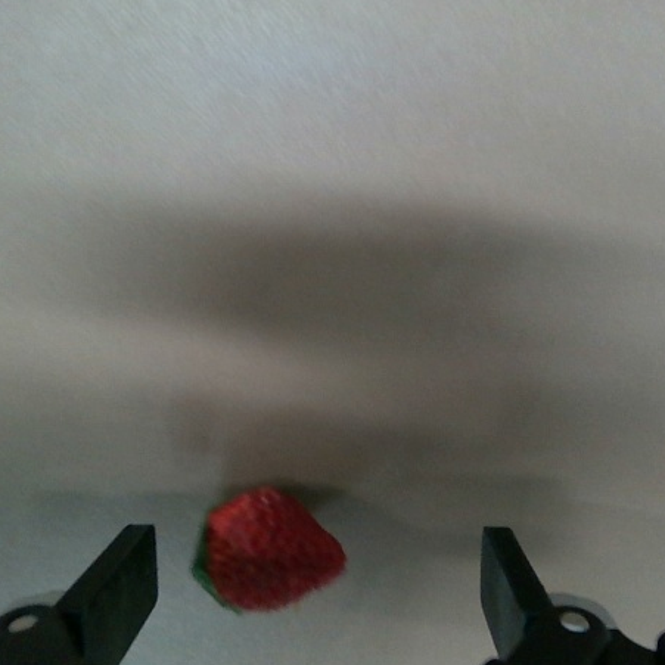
how much to nudge the hand left or right for the red strawberry

1.2 centimeters to the left

